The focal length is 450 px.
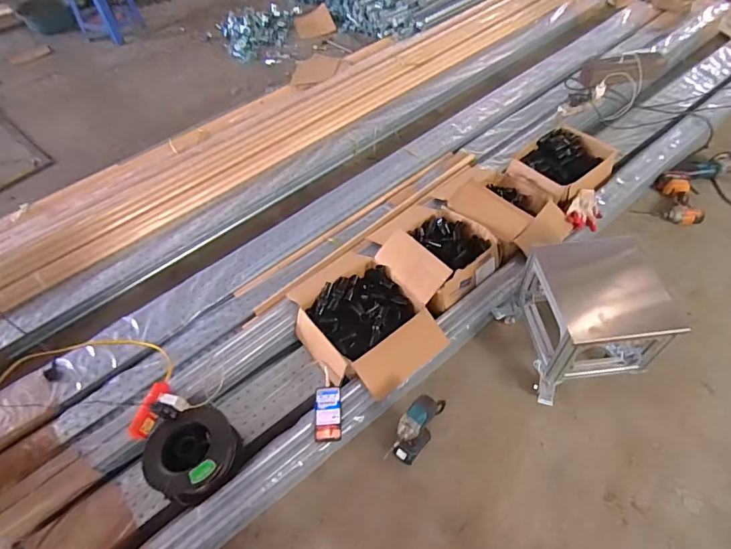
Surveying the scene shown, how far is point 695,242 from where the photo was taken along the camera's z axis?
5.767 feet

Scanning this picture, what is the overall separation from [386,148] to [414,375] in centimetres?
124.6

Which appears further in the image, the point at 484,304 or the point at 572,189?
the point at 572,189

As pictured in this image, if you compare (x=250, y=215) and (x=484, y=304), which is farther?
(x=250, y=215)

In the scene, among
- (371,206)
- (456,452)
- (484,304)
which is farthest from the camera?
(371,206)

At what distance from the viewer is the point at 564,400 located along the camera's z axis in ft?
4.586

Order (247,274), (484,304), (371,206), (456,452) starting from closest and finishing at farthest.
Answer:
(456,452) < (484,304) < (247,274) < (371,206)

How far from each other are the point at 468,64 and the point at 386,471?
2.189 metres

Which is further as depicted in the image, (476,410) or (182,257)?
(182,257)

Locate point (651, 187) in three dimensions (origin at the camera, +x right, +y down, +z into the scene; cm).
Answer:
(123.0, -37.4, 192.6)

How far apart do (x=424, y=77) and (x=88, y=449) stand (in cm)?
223.7

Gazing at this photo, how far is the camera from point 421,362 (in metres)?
1.348

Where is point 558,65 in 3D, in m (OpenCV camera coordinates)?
(1.026, -1.108, 2.374)

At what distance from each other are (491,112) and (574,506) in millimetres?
1752

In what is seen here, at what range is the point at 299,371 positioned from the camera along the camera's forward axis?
4.774ft

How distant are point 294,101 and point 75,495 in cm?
200.9

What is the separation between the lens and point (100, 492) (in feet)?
4.089

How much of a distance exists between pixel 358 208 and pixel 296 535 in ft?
3.990

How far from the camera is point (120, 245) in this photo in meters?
1.797

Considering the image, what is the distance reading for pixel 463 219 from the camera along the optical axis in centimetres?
165.5

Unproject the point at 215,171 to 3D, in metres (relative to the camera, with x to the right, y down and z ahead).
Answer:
(-0.683, -0.467, 2.030)

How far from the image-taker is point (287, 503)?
4.243ft

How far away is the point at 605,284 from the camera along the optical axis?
1.876 meters
